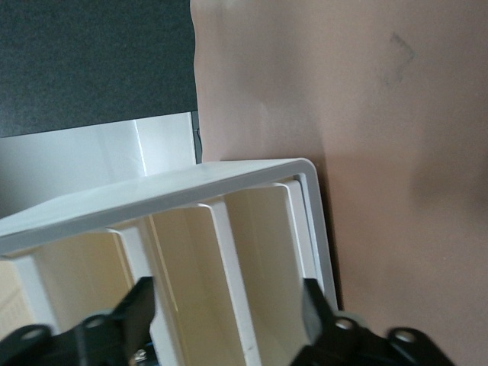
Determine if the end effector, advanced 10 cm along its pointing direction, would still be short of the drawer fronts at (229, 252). Nope
